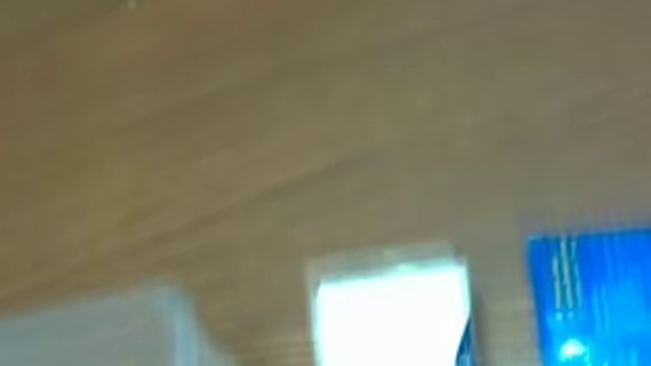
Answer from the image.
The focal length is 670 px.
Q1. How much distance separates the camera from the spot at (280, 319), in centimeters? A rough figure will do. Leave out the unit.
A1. 41

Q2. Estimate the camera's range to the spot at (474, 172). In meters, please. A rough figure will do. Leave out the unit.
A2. 0.43

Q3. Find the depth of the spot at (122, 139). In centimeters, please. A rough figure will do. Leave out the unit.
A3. 54

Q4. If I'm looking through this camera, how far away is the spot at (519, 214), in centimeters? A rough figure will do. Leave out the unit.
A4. 40

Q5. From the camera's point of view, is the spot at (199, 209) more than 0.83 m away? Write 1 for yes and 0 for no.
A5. 0

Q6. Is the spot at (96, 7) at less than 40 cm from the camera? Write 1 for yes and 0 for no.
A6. 0

